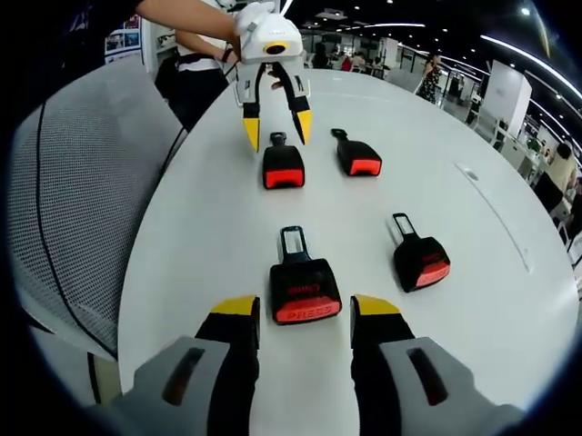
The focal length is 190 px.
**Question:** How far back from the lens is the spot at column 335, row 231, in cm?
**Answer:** About 19.3 cm.

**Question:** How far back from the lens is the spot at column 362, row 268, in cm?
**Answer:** About 16.5 cm.

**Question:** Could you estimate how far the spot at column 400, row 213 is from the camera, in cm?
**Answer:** About 20.2 cm.

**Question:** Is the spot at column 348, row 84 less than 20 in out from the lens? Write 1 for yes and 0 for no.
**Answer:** 0

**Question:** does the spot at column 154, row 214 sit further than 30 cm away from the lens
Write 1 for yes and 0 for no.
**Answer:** 0

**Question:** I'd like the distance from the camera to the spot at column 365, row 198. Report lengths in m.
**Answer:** About 0.228 m.

